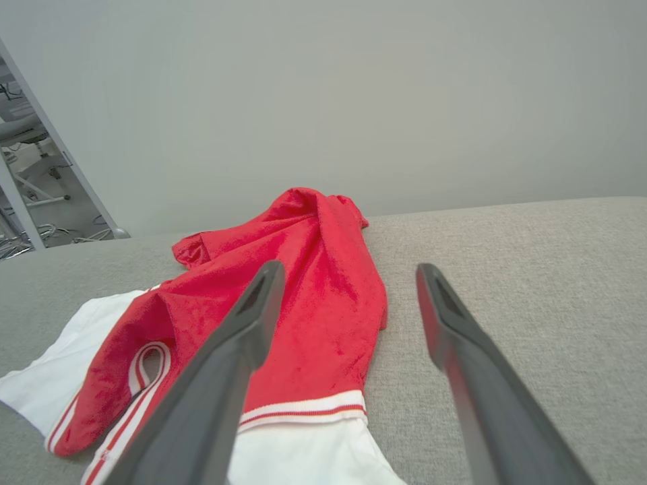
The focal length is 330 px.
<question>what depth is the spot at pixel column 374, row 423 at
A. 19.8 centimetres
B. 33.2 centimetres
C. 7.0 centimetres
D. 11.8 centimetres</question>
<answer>A</answer>
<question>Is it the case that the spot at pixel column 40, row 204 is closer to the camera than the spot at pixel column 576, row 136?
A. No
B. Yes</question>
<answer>A</answer>
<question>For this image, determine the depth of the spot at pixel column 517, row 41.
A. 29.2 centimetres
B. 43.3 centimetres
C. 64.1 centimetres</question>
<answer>B</answer>
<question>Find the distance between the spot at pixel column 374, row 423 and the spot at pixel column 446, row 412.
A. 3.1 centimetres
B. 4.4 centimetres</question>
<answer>B</answer>
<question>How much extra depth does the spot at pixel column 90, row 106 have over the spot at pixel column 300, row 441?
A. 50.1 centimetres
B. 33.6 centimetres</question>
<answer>A</answer>
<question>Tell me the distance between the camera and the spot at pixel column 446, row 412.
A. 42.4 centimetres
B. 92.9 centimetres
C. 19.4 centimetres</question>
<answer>C</answer>
